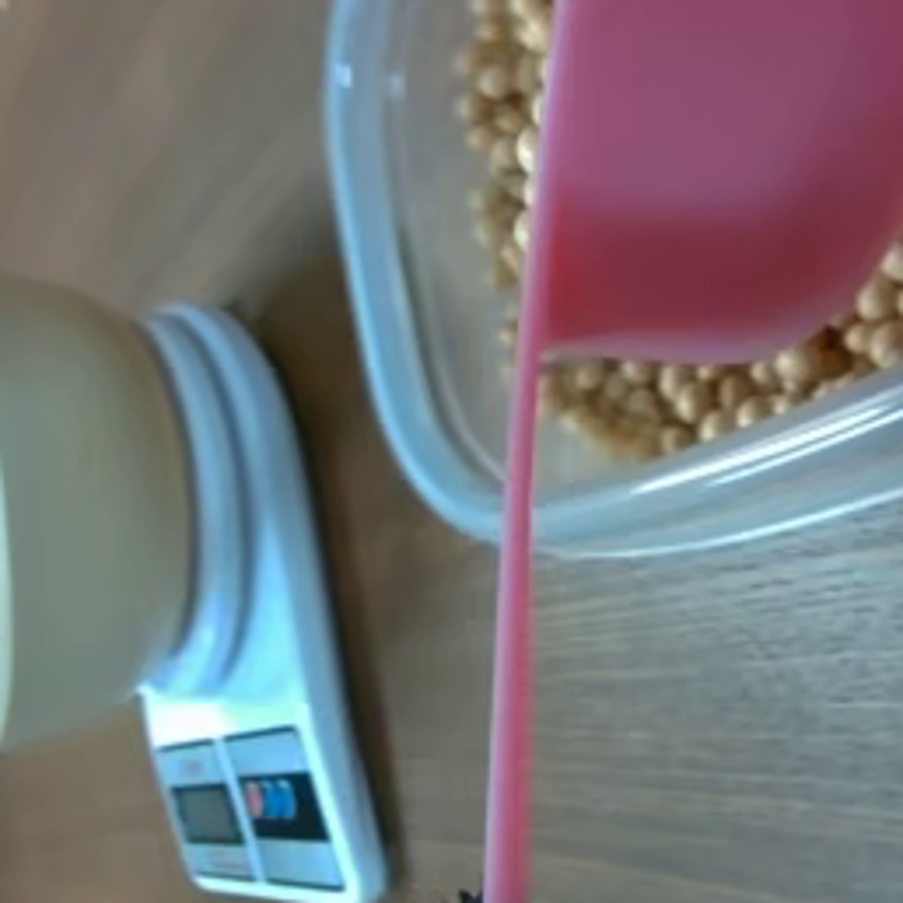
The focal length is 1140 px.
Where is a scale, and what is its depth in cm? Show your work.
Pixel: (257, 761)
Opposite edges: (163, 308), (287, 900)
Apparent size = √((287 - 163)² + (900 - 308)²) = 605 px
Real size ≈ 20.8 cm
Distance = focal length · real size / apparent size = 1140 · 20.8 / 605 = 39.2 cm
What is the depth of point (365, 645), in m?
0.36
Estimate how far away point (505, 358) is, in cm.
19.8
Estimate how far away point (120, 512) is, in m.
0.33
